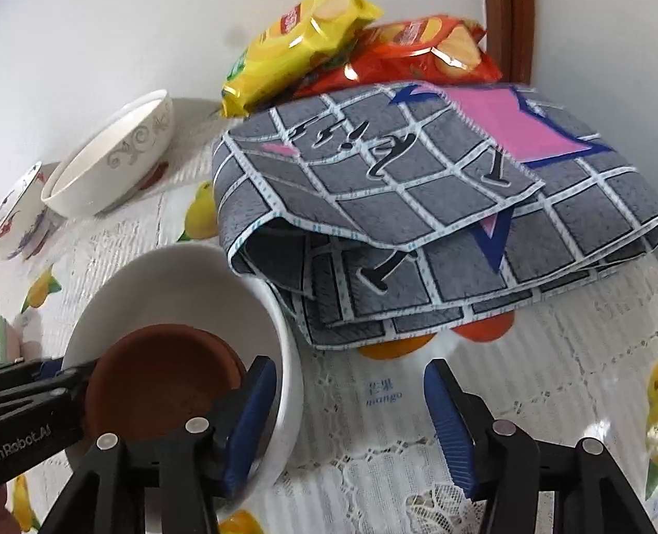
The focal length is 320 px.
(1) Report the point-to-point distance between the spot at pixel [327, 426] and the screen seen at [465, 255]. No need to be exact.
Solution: I don't see a screen.
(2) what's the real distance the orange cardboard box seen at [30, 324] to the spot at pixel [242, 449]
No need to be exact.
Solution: This image doesn't seem to have an orange cardboard box in it.
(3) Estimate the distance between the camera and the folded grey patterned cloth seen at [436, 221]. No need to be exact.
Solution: The z-distance from the camera to the folded grey patterned cloth seen at [436, 221] is 141 millimetres.
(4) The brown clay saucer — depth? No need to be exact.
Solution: The camera sees the brown clay saucer at a depth of 122 millimetres.
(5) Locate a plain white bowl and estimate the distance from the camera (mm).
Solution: [177, 283], 139 millimetres
